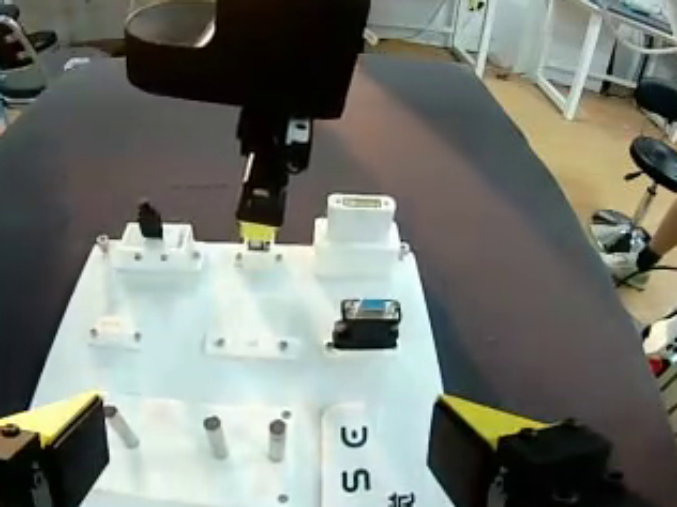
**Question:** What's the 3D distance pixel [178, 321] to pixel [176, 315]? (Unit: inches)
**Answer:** 0.2

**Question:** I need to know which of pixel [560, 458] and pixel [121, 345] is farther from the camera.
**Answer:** pixel [121, 345]

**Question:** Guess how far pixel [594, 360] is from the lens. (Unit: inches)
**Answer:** 12.0

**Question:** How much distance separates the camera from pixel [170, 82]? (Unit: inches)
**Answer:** 7.3

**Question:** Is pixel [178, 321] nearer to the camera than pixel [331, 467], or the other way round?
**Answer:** pixel [331, 467]

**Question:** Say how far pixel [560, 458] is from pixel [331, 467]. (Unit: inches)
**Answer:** 7.2

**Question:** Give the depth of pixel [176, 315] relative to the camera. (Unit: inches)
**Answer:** 11.5

